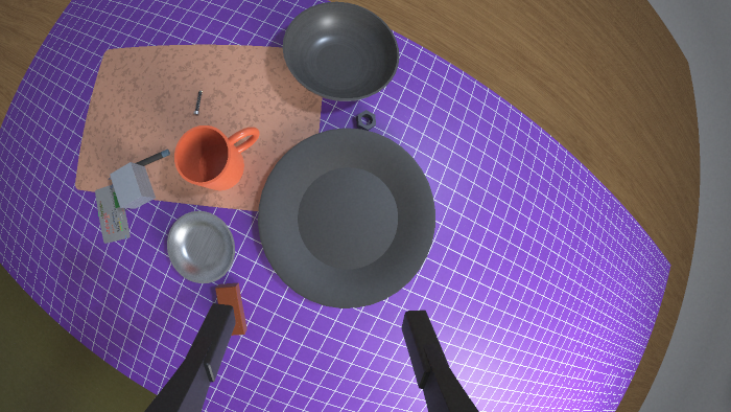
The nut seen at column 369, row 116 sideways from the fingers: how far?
right 2.6 in
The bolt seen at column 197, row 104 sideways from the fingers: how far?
left 7.3 in
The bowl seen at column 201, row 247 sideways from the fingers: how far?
left 6.7 in
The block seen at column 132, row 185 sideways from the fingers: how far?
left 10.1 in
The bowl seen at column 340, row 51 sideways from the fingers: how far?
right 1.0 in
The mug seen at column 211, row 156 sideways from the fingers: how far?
left 6.2 in
